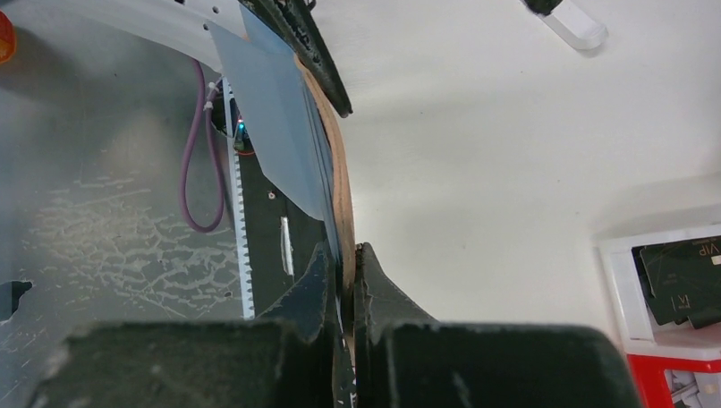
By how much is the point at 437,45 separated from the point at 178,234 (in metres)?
0.410

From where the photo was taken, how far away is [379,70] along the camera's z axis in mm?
500

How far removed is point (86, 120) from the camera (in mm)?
517

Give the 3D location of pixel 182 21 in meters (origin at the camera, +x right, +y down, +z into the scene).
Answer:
(-0.148, -0.151, 0.315)

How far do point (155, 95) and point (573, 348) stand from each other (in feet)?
1.930

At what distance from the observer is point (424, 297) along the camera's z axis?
0.454 meters

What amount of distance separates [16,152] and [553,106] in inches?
28.05

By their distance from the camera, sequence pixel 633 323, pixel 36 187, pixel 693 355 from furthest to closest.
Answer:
1. pixel 36 187
2. pixel 633 323
3. pixel 693 355

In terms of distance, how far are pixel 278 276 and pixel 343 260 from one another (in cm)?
36.9

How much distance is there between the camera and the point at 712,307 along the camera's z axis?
414mm

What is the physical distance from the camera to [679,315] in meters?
0.416

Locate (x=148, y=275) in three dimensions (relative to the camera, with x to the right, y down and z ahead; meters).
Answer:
(-0.268, 0.090, 0.478)

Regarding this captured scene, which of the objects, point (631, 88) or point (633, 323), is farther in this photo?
point (631, 88)

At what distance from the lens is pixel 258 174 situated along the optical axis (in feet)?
1.593

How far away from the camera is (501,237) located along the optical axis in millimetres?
458

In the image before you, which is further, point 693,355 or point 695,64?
point 695,64

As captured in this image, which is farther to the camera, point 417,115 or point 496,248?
point 417,115

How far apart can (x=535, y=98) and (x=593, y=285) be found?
0.231m

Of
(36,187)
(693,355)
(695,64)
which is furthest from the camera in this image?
(36,187)

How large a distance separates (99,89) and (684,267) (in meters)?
0.751

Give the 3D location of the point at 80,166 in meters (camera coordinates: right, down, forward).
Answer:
(-0.377, -0.050, 0.507)

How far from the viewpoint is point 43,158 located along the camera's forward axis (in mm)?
513

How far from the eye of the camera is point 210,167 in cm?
49.4
